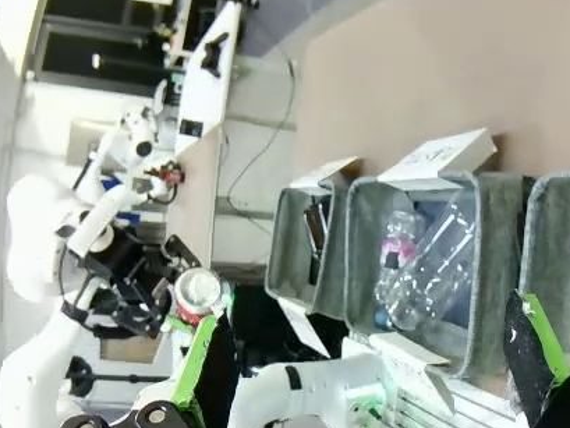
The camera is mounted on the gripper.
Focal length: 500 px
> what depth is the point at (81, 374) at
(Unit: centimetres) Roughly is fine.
162 centimetres
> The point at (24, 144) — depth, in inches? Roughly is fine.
217 inches
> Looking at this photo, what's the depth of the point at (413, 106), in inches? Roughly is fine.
30 inches
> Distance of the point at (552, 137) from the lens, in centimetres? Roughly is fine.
50 centimetres
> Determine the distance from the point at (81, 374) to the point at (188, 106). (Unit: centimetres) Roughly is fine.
137 centimetres
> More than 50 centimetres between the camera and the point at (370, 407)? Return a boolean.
True
